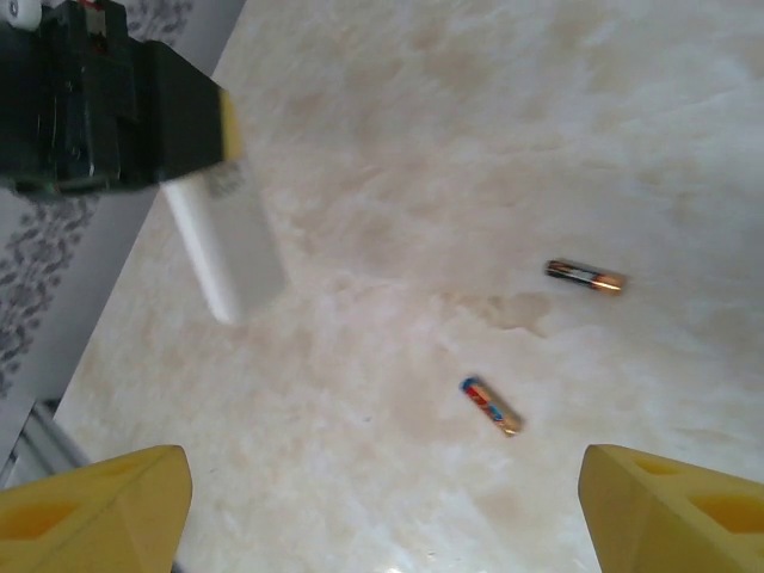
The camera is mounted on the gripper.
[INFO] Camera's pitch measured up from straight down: 39 deg
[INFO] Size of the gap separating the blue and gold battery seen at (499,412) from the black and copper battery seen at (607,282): 0.08 meters
